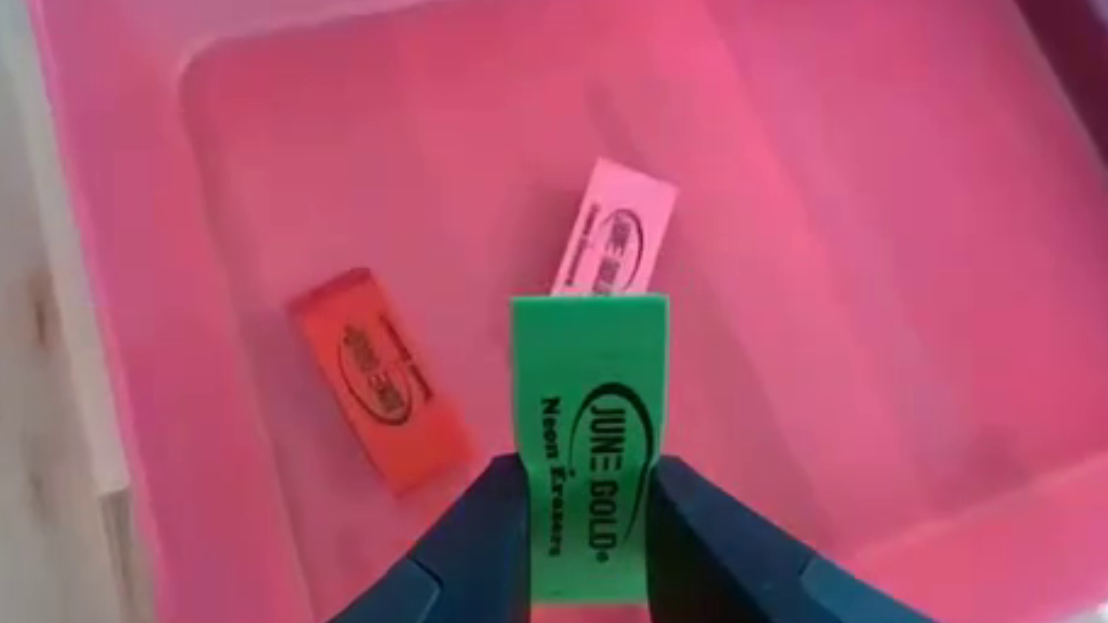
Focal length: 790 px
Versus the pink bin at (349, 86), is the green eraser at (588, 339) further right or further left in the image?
Right
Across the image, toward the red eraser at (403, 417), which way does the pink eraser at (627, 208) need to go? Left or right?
Left
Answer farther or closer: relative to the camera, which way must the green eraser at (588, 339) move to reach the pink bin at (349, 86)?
Farther
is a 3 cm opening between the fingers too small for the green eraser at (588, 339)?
No
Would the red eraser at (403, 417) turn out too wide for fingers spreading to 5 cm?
No
